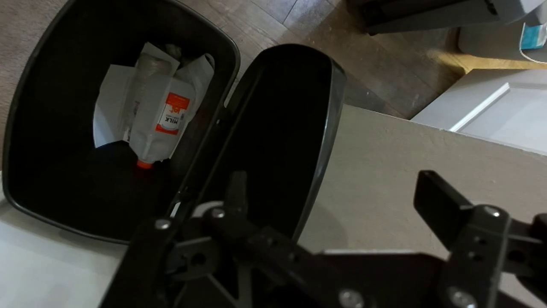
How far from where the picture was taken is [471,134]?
40.59 inches

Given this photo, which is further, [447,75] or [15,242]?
[447,75]

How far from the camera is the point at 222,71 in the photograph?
0.626 m

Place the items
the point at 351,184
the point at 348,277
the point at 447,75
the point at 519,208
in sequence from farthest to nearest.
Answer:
the point at 447,75
the point at 351,184
the point at 519,208
the point at 348,277

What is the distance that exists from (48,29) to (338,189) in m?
0.598

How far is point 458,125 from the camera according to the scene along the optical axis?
110.5 cm

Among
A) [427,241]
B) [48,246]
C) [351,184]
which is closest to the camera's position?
[427,241]

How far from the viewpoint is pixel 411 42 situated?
3.968 feet

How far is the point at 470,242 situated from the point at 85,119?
82.4 cm

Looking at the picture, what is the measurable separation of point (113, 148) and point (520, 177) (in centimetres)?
89.4

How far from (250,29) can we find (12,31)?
0.692 m

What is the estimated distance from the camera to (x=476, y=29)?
1.127 m

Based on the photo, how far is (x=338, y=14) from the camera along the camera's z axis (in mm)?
1116

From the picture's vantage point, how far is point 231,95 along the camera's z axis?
56.0 centimetres

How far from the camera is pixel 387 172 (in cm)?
63.4

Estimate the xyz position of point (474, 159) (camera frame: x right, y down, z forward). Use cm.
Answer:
(31.7, 0.8, 50.1)

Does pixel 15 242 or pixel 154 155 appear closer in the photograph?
pixel 15 242

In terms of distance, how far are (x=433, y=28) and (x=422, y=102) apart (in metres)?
0.543

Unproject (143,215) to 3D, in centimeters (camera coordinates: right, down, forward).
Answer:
(-26.5, 12.3, 62.9)

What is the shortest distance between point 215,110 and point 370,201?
34.4 cm

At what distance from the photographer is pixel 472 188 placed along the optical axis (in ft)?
1.560

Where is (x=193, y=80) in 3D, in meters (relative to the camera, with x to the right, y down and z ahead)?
(-0.215, -0.193, 0.818)

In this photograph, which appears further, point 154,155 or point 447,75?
point 447,75
